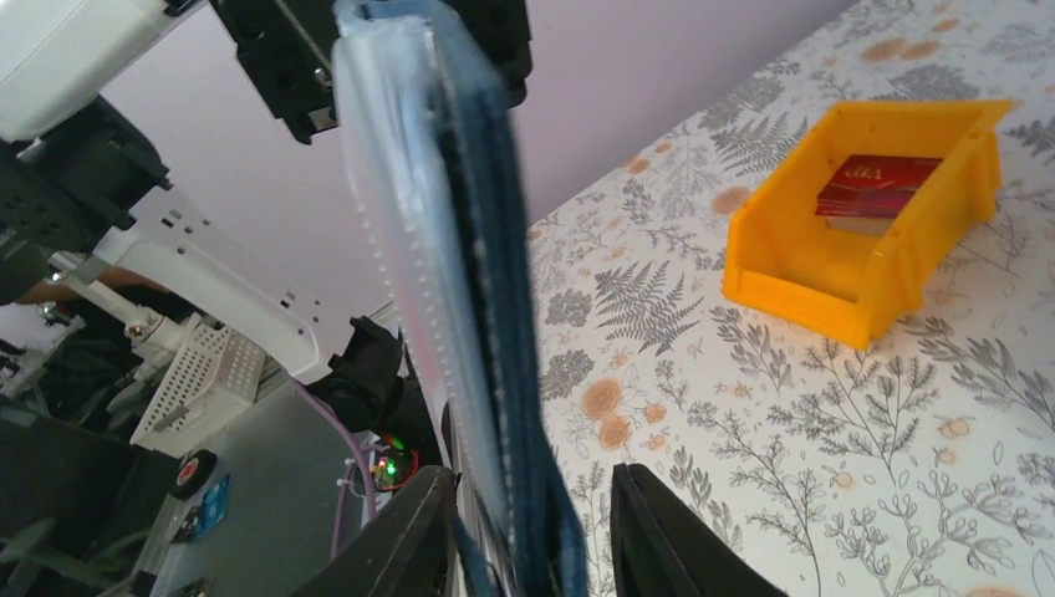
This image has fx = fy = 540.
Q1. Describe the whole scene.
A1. Black gripper fingers reach in from the bottom edge, with a blurry blue and clear strip of material close to the camera. On the right, a yellow-orange bin holding something red sits on a pale surface printed with plants. On the left are white and black robot arm parts, a grey surface with assorted items, and a plain pale wall behind.

Q2. Give me the range from the camera to the orange tray at (846, 268).
A2. Seen from the camera, the orange tray at (846, 268) lies at a depth of 419 millimeters.

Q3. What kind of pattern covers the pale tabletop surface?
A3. Ferns, leafy sprigs and flowers

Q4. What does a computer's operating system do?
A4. It manages the computer's hardware and lets other programs run on it.

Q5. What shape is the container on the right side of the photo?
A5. It is a roughly rectangular open-topped bin with raised sides.

